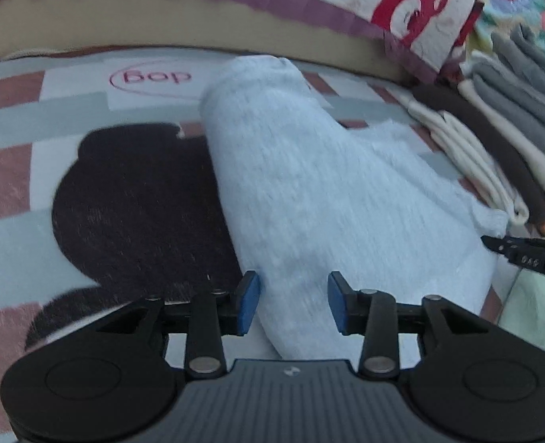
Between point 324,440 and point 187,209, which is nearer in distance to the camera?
point 324,440

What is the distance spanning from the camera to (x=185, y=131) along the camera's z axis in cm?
24.9

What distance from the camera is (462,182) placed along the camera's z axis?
434 mm

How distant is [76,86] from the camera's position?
9.09 inches

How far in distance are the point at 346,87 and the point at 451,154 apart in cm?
22.6

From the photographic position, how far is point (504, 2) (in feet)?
1.480

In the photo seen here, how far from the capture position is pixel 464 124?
0.440 meters

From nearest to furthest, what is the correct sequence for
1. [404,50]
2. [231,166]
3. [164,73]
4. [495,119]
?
[231,166] → [164,73] → [495,119] → [404,50]

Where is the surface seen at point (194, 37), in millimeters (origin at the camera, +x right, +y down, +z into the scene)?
(-112, -249, 345)

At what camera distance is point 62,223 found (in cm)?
15.8

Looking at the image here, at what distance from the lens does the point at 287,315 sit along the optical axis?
152 millimetres

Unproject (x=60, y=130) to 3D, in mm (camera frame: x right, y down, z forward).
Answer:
(-178, -72, 194)

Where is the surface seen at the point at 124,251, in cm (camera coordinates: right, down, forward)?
(-9.1, 1.9, 16.8)

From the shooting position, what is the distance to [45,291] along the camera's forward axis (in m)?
0.131

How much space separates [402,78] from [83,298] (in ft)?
2.471

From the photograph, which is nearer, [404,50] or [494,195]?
[494,195]

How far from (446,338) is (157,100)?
0.960 ft

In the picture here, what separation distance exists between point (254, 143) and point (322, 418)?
0.162m

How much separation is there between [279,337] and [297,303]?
0.068 ft

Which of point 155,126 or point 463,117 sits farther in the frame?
point 463,117

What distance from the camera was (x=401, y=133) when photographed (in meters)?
0.417

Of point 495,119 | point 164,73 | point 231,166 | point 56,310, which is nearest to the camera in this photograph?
point 56,310

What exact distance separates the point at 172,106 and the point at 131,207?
12.7cm
